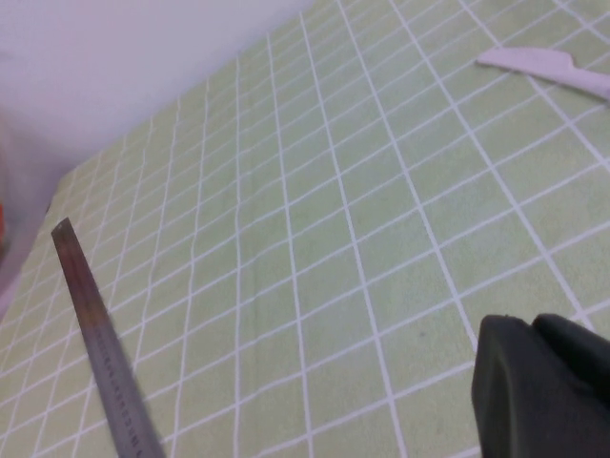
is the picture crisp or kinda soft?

a bit soft and grainy

What distance separates the point at (x=104, y=353) from the camera?

Approximately 46.4 cm.

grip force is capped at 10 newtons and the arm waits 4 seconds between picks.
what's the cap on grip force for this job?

the grip force is capped at 10 newtons.

Tell me the distance from the viewpoint to the point at (x=597, y=104).

Approximately 33.2 cm.

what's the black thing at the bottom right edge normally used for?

it looks like part of the gripper, which is used for grabbing and holding things.

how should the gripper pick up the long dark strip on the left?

grip it across its narrow width

